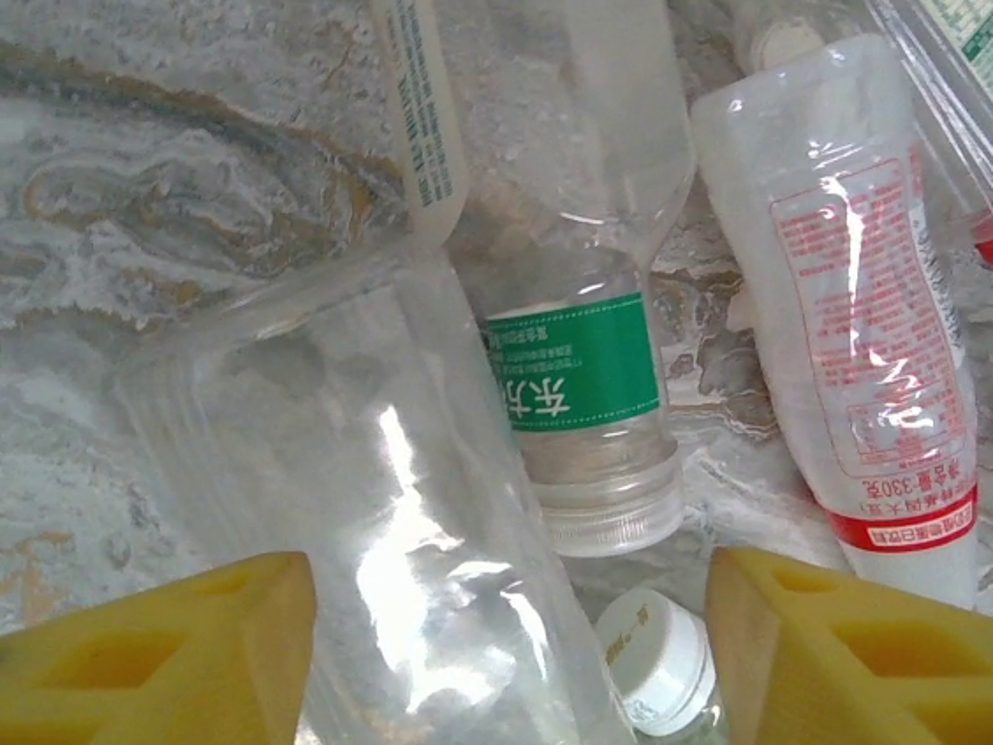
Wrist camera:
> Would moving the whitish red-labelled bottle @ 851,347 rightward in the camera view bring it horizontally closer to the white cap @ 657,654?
no
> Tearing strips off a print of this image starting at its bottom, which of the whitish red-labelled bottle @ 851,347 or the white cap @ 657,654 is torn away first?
the white cap
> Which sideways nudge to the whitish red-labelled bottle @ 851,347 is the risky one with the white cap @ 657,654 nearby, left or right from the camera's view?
left
